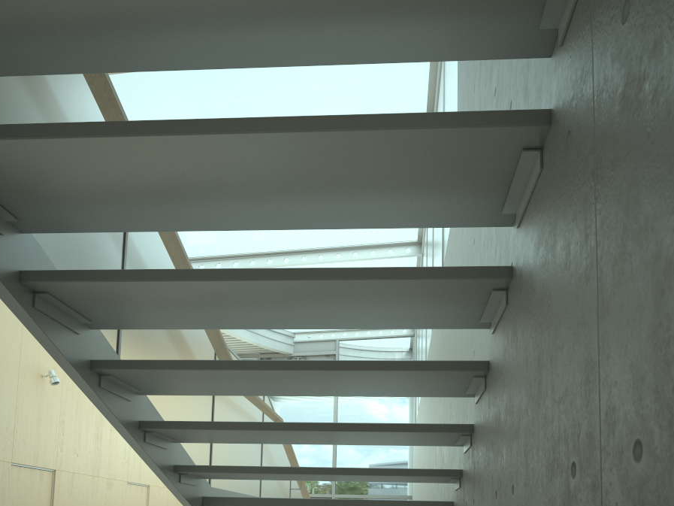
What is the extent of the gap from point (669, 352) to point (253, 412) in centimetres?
469

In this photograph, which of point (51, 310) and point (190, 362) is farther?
point (190, 362)

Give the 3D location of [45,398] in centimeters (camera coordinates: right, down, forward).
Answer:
(-361, 173, 780)

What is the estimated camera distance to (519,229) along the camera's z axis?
1.87 meters

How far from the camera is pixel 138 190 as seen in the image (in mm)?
1870

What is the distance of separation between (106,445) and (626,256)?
31.3 feet

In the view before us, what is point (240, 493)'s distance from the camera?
452cm

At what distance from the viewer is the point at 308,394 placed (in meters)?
2.77

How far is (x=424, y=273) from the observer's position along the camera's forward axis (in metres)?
1.96

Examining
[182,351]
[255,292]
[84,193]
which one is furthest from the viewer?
[182,351]

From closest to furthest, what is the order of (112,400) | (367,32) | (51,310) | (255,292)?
(367,32), (255,292), (51,310), (112,400)

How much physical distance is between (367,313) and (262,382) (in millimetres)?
611

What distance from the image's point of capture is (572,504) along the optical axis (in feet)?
3.60

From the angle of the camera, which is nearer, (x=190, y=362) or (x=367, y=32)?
(x=367, y=32)

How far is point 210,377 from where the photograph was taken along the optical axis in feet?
8.29

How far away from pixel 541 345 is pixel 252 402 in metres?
3.59

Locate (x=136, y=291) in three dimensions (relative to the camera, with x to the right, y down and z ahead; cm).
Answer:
(-64, 12, 212)

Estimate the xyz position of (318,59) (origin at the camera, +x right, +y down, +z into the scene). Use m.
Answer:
(-0.04, -0.41, 1.64)

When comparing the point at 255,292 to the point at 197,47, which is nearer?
the point at 197,47

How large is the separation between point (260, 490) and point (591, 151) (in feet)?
15.5

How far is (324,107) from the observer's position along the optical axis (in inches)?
314

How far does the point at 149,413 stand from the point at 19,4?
1.90m

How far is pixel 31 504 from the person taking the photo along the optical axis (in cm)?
720
